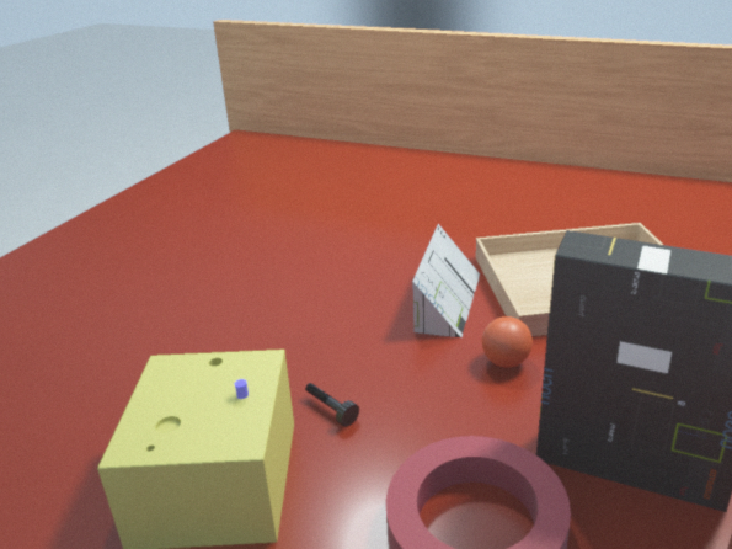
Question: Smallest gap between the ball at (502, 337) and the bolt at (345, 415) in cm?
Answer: 12 centimeters.

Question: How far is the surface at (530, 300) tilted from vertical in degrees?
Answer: 90°.

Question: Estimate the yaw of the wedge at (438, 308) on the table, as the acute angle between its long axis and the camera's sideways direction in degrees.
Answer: 74°.

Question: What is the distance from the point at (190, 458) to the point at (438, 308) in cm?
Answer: 28 centimeters.

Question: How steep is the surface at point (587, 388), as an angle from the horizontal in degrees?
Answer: 90°.

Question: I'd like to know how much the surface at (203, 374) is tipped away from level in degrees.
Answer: 0°.

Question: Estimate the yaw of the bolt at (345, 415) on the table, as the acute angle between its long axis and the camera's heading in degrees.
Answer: 41°.

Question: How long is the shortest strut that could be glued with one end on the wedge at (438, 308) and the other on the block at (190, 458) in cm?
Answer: 15 centimeters.

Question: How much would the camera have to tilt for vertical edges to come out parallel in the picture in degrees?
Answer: 30°.

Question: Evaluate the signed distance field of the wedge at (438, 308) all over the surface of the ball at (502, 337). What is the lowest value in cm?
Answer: 3 centimeters.

